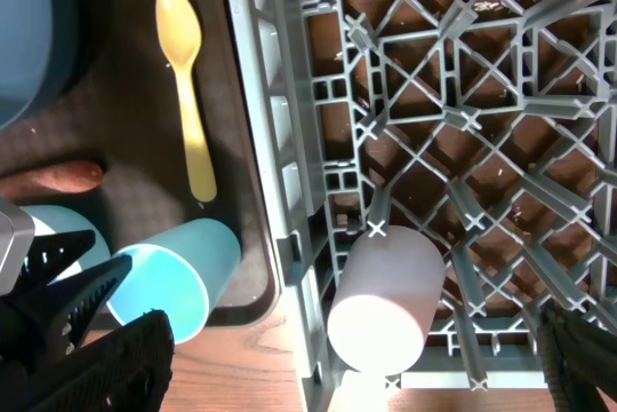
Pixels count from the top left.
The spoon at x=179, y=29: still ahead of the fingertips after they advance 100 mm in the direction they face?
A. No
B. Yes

B

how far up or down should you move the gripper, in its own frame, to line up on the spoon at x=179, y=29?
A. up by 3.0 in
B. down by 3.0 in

A

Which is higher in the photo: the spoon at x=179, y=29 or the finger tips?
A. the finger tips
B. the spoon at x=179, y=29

B

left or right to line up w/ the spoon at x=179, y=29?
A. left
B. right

A

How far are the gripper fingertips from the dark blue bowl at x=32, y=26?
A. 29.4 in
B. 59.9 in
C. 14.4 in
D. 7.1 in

C

